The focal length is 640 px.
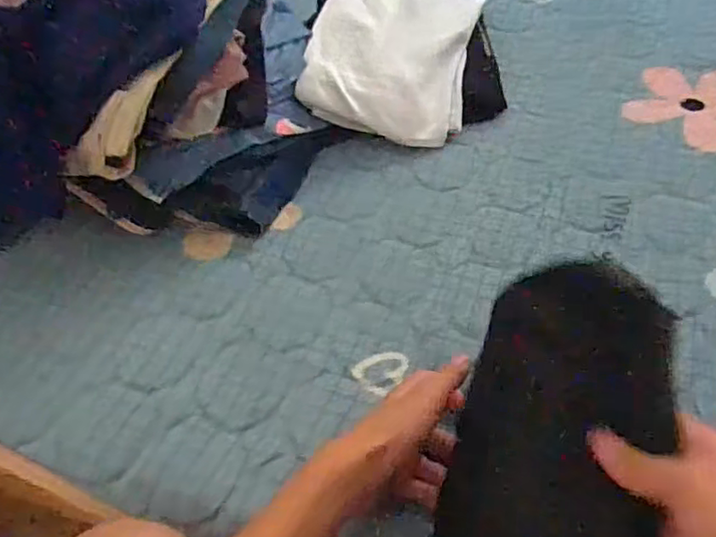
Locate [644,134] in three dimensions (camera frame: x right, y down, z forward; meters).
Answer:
(0.291, -0.136, 0.631)

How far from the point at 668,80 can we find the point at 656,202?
8.75 inches

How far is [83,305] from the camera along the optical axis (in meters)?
0.557

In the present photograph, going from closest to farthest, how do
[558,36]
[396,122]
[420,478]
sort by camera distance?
1. [420,478]
2. [396,122]
3. [558,36]

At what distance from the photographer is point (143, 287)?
1.855 ft

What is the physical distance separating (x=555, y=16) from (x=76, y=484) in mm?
723

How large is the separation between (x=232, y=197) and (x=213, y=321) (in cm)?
12.2

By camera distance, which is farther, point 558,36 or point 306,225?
point 558,36

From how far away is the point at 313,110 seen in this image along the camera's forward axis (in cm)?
64.1

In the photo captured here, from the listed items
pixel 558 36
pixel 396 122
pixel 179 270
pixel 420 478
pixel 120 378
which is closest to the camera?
pixel 420 478

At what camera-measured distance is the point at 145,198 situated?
598mm

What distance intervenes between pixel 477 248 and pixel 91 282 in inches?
13.19

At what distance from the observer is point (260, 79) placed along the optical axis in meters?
0.606

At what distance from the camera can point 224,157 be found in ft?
1.924

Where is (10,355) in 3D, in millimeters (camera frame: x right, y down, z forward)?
(-274, 69, 536)

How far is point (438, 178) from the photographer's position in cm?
62.6

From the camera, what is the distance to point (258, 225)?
1.974 feet

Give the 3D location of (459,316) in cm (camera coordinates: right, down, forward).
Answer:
(8.5, 4.0, 53.1)

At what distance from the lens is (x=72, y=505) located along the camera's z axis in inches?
18.26

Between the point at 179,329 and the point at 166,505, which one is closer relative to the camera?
the point at 166,505

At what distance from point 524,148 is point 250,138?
0.265 metres

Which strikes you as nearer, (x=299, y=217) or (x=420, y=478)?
(x=420, y=478)

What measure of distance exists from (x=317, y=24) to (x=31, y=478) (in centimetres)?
48.9
